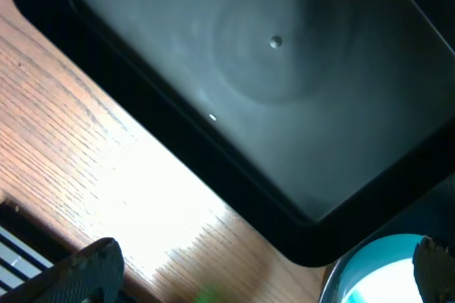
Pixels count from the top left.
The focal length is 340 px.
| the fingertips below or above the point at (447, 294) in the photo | above |
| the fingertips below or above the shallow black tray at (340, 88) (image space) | below |
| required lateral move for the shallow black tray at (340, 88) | right |
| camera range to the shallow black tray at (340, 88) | 238 millimeters |
